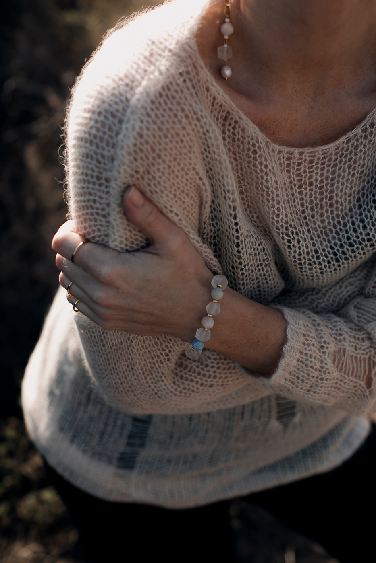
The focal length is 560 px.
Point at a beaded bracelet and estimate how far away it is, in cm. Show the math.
Position in the image: (208, 319)
Opposite edges: (192, 358), (223, 276)
Apparent span = √((223 - 192)² + (358 - 276)²) = 88 px
Actual span ≈ 7.0 cm
Distance = focal length · actual span / apparent span = 560 · 7.0 / 88 = 44.5 cm
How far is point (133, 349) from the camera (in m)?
0.475
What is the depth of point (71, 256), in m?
0.432
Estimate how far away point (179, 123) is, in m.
0.405
